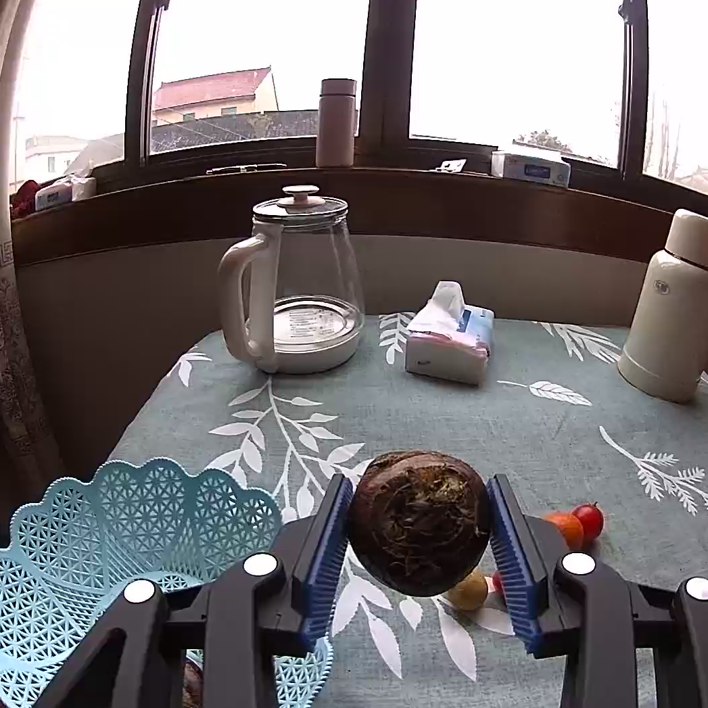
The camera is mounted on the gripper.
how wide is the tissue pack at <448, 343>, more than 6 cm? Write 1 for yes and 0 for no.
1
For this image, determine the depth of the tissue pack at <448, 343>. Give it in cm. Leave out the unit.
46.4
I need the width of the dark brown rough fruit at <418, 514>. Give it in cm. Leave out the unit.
3.8
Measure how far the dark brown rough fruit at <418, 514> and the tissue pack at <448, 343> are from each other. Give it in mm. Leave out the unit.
371
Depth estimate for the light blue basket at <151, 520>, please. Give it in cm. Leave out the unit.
23.6
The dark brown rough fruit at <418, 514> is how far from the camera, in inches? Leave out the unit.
4.0
